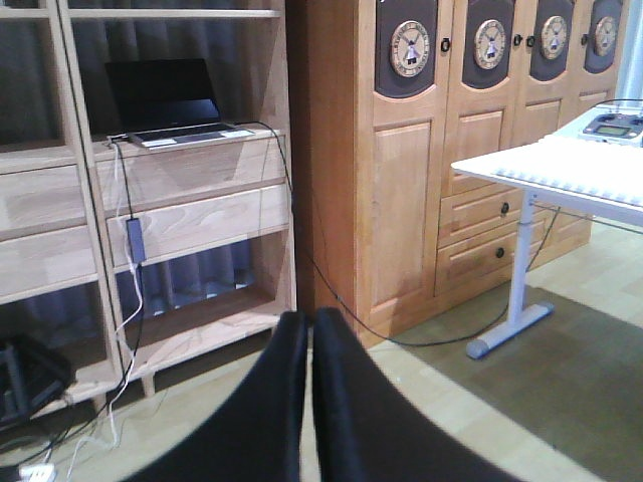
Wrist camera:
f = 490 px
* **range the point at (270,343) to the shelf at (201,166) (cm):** 132
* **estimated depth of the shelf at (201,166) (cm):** 137
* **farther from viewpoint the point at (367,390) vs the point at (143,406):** point at (143,406)
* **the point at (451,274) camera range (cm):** 191
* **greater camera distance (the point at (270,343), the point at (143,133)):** point at (143,133)
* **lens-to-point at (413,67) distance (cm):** 149
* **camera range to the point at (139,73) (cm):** 144
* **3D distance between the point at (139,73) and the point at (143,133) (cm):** 19
